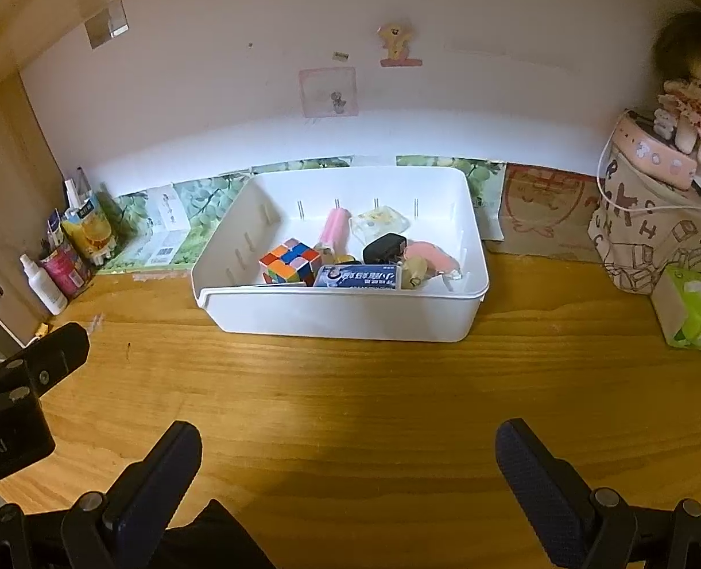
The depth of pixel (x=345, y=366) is 36.4 centimetres.
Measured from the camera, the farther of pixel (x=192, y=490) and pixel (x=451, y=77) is pixel (x=451, y=77).
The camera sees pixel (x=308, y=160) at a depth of 49.1 centimetres.
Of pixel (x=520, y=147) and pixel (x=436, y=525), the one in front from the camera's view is pixel (x=436, y=525).
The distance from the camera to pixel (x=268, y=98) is 42.6 centimetres.
